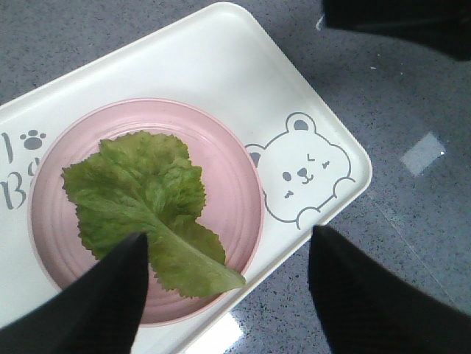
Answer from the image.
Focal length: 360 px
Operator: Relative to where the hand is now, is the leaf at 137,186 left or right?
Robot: Left.
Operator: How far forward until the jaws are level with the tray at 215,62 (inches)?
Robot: Approx. 12.5 in.
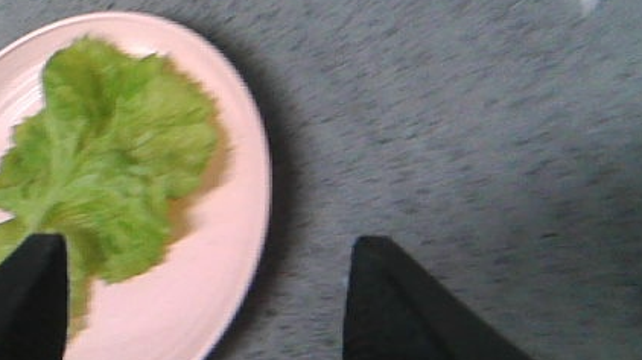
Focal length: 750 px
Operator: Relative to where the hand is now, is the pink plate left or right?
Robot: Left.
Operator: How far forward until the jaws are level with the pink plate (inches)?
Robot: Approx. 6.8 in.
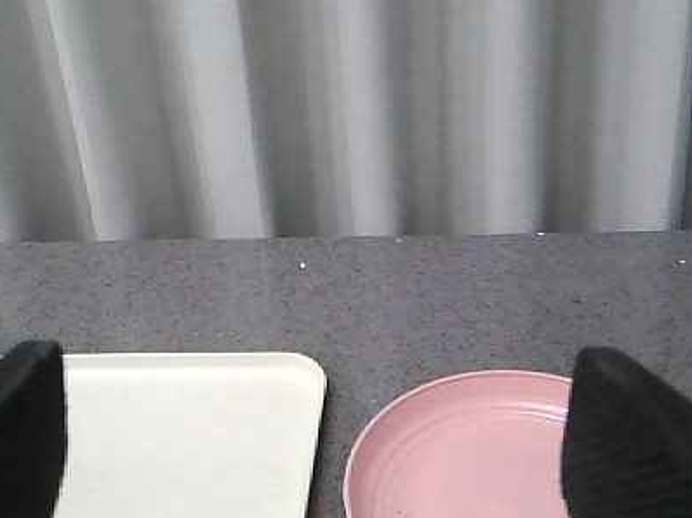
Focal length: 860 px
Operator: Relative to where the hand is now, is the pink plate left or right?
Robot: Right.
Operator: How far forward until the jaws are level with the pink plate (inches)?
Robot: Approx. 11.5 in.
